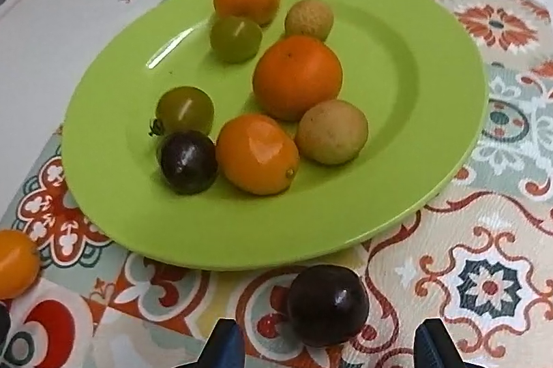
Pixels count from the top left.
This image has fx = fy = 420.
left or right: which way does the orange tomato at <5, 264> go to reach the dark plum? Right.
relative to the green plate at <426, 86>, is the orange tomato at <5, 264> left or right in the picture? Left.
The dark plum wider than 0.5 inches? Yes.
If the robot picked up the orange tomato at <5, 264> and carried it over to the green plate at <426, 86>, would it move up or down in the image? Up.
